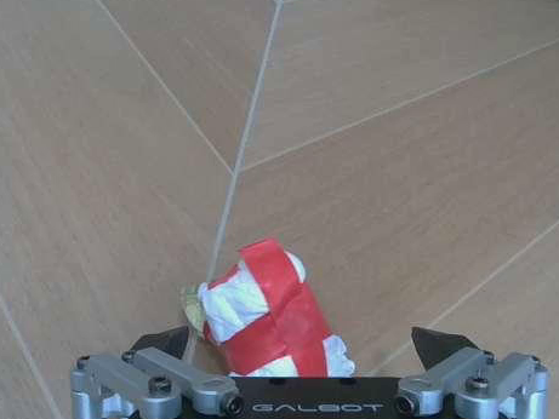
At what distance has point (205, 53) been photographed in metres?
0.348

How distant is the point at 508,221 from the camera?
332 millimetres

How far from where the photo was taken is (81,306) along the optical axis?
222 mm

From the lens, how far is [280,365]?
7.31 inches

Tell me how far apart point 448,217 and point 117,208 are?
0.694 ft

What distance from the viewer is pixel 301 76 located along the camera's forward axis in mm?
362

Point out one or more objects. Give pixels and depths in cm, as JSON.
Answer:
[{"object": "wrapper", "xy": [264, 314], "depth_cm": 19.1}]

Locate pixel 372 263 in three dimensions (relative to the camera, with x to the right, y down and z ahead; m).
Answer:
(0.056, 0.032, 0.281)

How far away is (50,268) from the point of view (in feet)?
0.750

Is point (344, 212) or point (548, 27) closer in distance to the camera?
point (344, 212)

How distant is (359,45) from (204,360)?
30.0cm

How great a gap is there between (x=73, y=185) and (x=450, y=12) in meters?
0.411

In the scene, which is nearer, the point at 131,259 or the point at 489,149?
the point at 131,259

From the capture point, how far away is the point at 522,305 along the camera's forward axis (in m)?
0.292

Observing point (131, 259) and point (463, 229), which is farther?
point (463, 229)

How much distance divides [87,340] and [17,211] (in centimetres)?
8.0

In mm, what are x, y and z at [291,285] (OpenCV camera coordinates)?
(5, 31, 194)

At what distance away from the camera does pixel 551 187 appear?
1.204ft
